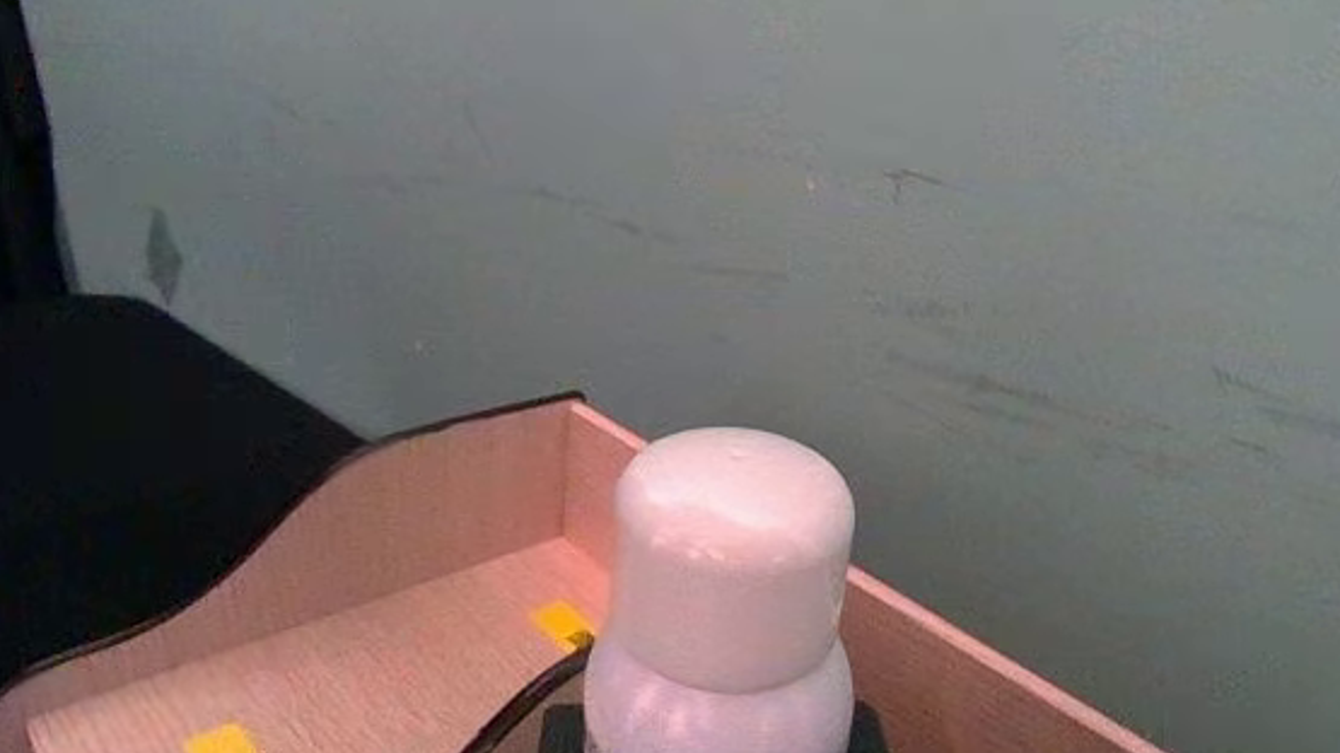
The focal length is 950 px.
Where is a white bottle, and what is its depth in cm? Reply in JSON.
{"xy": [715, 674], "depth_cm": 12.5}
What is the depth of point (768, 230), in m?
0.347
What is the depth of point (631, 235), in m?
0.394
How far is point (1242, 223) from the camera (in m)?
0.244
